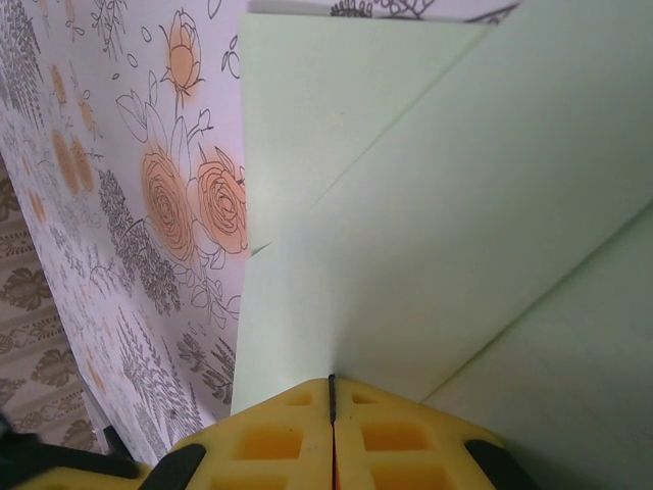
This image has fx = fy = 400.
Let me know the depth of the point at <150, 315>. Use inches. 7.8 in
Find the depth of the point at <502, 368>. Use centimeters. 6.1 cm
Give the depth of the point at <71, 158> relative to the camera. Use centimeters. 22.2 cm
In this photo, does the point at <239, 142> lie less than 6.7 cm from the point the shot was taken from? no
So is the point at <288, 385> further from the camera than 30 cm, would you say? no
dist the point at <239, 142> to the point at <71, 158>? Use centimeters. 18.0 cm
